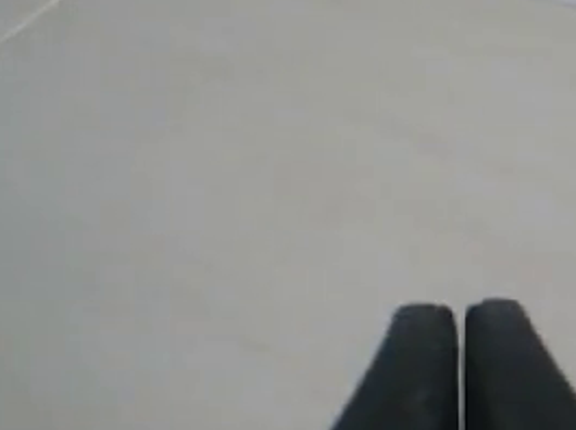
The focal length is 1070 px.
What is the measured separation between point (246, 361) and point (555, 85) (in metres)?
0.173

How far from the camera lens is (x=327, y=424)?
388 mm

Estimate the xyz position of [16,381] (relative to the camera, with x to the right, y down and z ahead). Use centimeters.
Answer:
(-10.8, 6.6, 47.2)

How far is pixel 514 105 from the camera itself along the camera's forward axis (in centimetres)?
45.6

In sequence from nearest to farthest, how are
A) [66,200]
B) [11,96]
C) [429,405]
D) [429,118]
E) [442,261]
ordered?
[429,405] → [442,261] → [429,118] → [66,200] → [11,96]

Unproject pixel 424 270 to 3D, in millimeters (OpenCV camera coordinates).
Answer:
(52, 22, 415)

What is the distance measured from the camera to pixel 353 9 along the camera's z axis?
559mm

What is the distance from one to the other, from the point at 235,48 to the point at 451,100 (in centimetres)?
14.9

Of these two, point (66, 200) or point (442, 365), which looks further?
point (66, 200)

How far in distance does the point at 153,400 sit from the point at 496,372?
1.127 feet

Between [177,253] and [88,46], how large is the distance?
0.210 metres

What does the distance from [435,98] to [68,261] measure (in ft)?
0.595

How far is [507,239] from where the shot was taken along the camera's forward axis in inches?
16.01

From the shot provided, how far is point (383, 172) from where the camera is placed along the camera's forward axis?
18.18 inches

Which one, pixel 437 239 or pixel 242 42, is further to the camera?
pixel 242 42

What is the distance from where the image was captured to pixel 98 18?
66.3 cm

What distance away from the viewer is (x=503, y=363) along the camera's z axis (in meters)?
0.100

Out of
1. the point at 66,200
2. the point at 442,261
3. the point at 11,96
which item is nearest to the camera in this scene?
the point at 442,261

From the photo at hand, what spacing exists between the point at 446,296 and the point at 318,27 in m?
0.210

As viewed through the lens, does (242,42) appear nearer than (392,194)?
No

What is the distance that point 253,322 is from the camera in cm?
43.6

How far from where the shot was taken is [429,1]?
535mm

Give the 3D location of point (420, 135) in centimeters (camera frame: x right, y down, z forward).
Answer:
(5.8, -3.4, 46.8)
